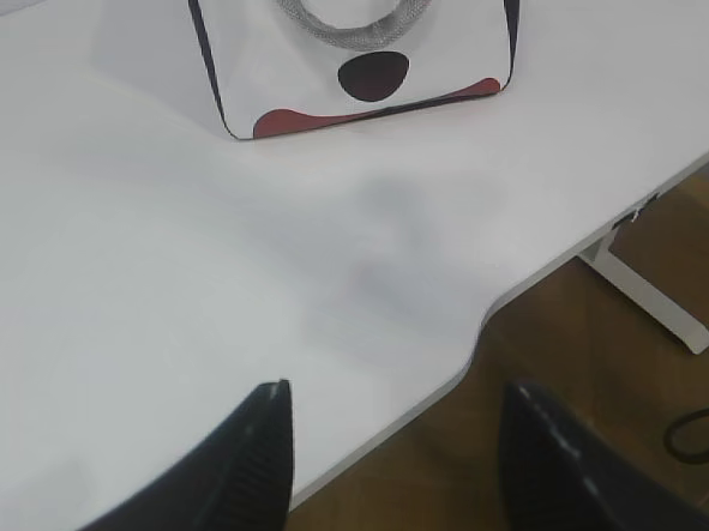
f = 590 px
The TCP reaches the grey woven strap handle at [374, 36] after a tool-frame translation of 0.4 in to the left, 3.1 in up and 11.5 in forward.
